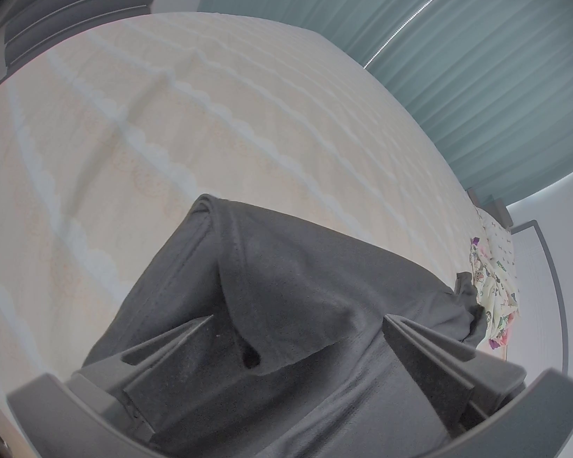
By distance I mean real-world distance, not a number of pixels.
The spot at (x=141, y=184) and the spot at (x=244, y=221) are 75 mm apart.
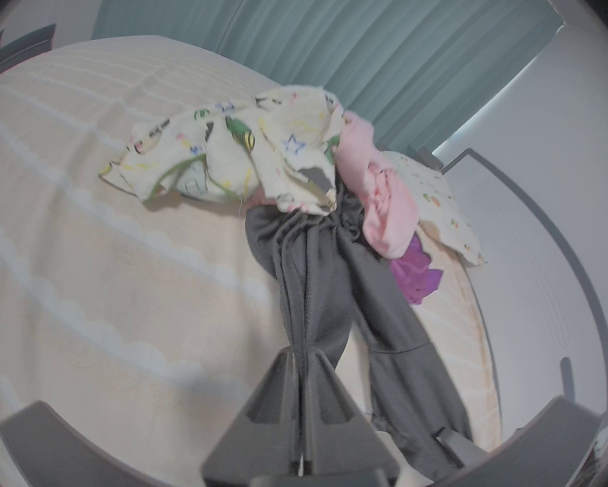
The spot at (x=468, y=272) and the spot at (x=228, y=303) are 903 mm apart.
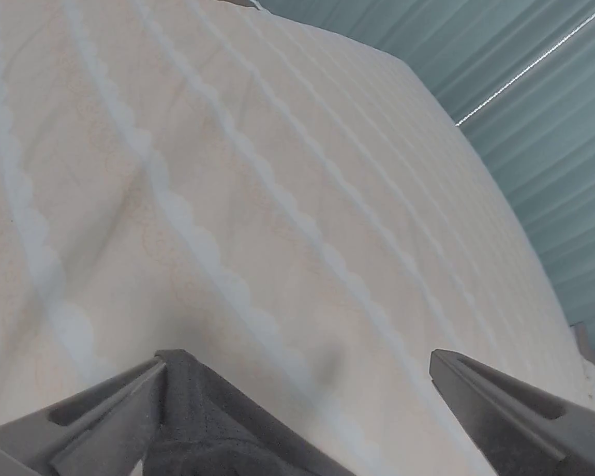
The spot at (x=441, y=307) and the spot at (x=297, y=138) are 221 mm apart.
